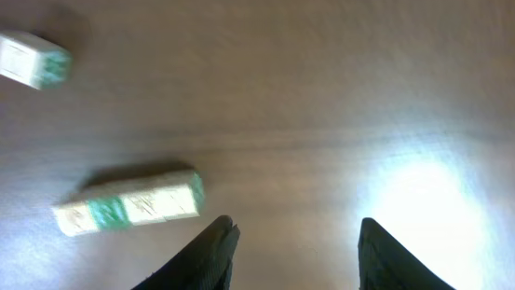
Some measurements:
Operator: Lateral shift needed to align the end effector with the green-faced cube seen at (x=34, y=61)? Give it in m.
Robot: Roughly 0.197 meters to the left for the green-faced cube seen at (x=34, y=61).
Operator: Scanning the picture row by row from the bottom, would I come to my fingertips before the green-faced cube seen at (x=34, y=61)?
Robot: Yes.
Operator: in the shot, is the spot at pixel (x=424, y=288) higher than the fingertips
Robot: No.
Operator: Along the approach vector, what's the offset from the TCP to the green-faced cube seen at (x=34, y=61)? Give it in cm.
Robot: That'd be 15.1 centimeters.
